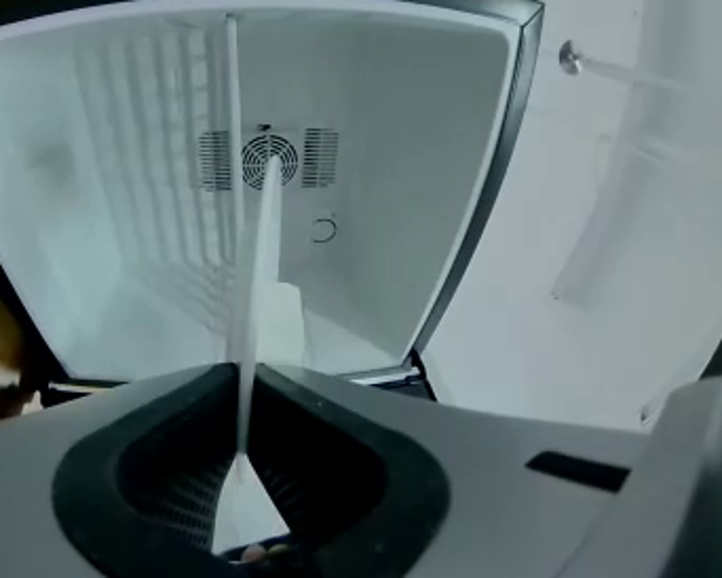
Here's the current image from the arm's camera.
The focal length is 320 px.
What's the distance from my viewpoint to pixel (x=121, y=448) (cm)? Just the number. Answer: 5.0
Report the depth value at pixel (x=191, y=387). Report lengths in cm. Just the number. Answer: 7.9
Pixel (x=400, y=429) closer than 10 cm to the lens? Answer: Yes.
